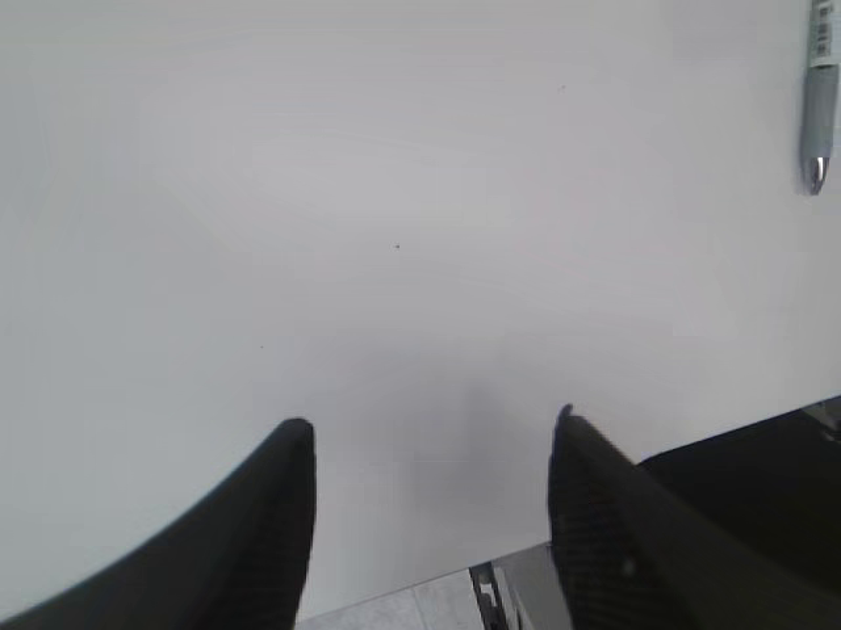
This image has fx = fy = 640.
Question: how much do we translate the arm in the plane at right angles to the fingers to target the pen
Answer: Go 17.4 cm to the right and 5.8 cm up.

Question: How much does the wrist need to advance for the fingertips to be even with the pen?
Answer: Approx. 20.4 cm.

